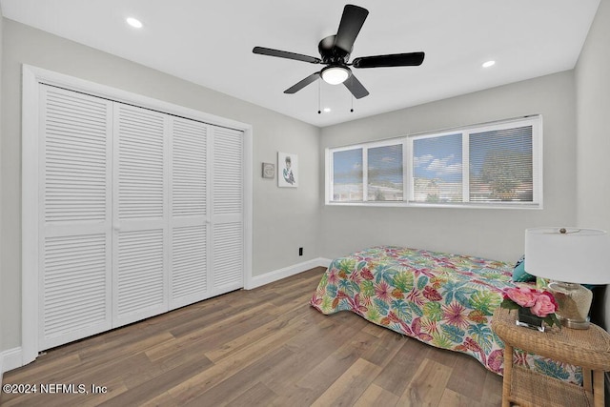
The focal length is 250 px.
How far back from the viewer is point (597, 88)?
1.85 meters

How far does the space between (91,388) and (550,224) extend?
169 inches

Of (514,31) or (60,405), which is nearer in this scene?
(60,405)

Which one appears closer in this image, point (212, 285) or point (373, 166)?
point (212, 285)

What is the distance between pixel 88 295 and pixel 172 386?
1.25 m

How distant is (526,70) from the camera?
2582mm

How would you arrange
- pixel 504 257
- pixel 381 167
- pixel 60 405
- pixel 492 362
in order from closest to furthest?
pixel 60 405
pixel 492 362
pixel 504 257
pixel 381 167

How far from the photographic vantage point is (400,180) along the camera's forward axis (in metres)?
3.80

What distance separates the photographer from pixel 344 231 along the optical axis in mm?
4395

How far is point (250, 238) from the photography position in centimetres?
353

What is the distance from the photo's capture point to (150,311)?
8.73 ft

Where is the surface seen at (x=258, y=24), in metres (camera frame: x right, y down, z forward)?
(-0.35, -1.37, 1.94)

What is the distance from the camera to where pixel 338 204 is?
4449mm

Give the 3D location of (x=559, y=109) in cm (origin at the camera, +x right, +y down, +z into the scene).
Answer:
(263, -97, 261)

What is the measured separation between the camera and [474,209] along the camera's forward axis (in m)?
3.11

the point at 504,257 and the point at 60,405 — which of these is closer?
the point at 60,405

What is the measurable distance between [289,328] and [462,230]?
243 cm

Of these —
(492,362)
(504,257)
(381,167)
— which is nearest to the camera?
(492,362)

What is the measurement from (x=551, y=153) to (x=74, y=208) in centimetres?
463

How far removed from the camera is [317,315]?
2779 mm

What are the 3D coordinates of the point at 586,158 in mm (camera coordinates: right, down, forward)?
(2395, -381, 2150)

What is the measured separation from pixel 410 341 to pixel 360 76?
106 inches

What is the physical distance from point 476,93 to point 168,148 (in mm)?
3693
